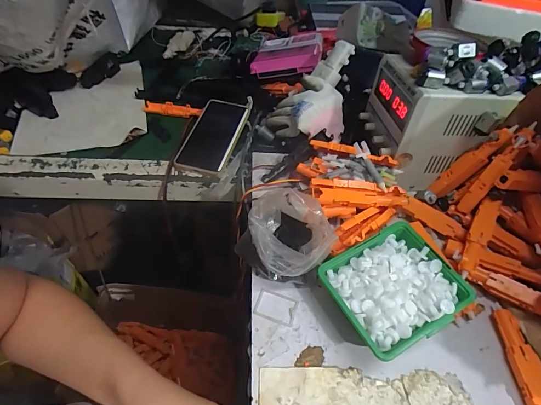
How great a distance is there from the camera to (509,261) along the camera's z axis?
404 millimetres

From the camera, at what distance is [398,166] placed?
0.450 meters

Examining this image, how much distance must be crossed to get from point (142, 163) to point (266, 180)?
0.196 m

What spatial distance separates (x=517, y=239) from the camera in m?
0.425

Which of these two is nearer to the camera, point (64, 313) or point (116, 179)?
point (64, 313)

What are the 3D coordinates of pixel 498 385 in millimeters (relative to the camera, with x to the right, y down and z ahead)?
(232, 186, 349)

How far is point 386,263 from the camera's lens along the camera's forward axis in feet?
1.202

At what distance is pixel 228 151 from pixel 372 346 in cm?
34.8

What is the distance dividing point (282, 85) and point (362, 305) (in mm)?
440

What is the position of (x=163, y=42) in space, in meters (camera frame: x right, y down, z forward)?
(-0.256, -0.380, 0.817)

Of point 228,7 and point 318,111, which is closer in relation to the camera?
point 318,111

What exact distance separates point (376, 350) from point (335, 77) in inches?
16.13

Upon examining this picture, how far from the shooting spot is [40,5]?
0.435 metres

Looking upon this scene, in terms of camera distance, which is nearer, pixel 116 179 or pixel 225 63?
pixel 116 179

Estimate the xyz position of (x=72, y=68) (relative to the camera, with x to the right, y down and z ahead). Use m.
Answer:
(-0.378, -0.256, 0.657)

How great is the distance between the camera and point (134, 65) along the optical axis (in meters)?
0.727

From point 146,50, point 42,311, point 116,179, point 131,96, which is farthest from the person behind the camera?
point 146,50

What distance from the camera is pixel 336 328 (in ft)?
1.223

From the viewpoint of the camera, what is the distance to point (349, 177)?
0.440m

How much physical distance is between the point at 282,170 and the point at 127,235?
2.081ft

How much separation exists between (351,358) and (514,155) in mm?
307

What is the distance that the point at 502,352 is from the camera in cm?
36.9

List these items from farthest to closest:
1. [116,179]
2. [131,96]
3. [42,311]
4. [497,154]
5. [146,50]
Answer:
[146,50] > [131,96] > [116,179] > [497,154] > [42,311]
